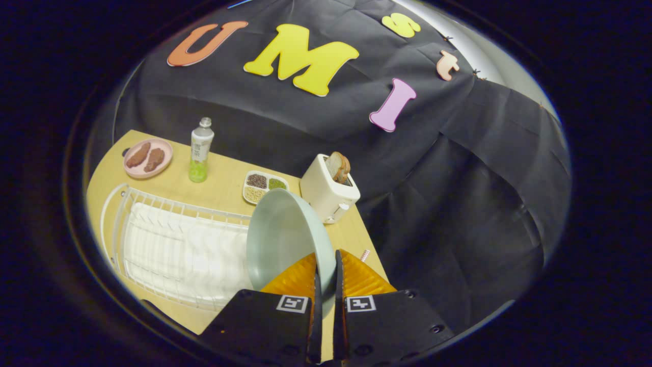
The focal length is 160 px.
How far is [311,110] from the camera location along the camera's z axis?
0.559m

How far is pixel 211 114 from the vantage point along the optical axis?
42.8 cm

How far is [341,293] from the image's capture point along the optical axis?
0.253 feet

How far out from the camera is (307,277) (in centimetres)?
9.6

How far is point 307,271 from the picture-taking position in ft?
0.341

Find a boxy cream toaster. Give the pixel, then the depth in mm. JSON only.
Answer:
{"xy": [326, 193], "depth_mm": 476}

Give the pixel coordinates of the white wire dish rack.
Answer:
(173, 250)

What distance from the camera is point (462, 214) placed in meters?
0.594

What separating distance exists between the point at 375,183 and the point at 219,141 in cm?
83.3

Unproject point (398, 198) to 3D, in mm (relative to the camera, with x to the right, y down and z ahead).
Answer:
(420, 78, 962)

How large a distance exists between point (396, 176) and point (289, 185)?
2.103 ft

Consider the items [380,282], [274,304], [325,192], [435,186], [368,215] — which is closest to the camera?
[274,304]

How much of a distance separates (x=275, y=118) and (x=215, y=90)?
0.942 ft

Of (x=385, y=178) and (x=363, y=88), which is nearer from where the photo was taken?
(x=363, y=88)

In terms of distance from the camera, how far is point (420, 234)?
30.31 inches

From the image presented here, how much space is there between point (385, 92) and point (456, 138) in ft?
1.683

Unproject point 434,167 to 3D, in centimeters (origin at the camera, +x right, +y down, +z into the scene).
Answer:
(58.9, -12.8, 79.3)

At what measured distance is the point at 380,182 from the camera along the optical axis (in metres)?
0.936

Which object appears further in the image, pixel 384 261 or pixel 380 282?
pixel 384 261
